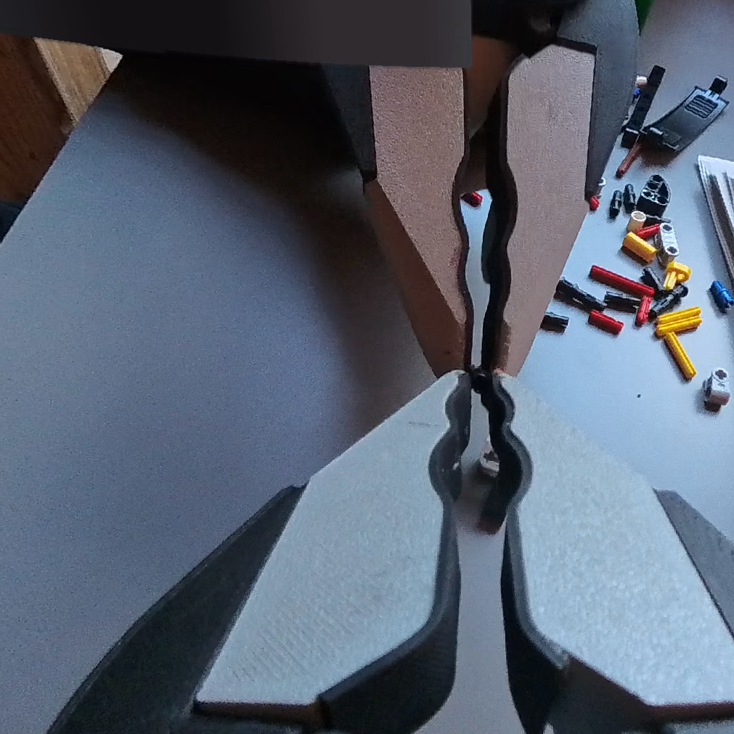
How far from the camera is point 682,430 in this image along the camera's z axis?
0.701ft

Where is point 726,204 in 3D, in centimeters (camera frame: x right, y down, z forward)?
(18.7, -8.4, 28.3)

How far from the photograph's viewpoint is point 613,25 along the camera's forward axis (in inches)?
6.53

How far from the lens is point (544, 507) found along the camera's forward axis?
3.41 inches

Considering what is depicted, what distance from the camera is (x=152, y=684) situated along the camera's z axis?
0.224 ft

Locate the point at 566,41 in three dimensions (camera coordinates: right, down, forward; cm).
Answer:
(5.7, -8.9, 16.6)

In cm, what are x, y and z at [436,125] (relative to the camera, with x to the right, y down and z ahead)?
(2.1, -6.2, 16.2)

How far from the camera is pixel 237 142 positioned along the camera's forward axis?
32.9cm

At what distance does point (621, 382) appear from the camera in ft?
0.752

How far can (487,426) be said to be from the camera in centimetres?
12.4

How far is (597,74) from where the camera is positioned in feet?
0.539

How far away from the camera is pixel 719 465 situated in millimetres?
203
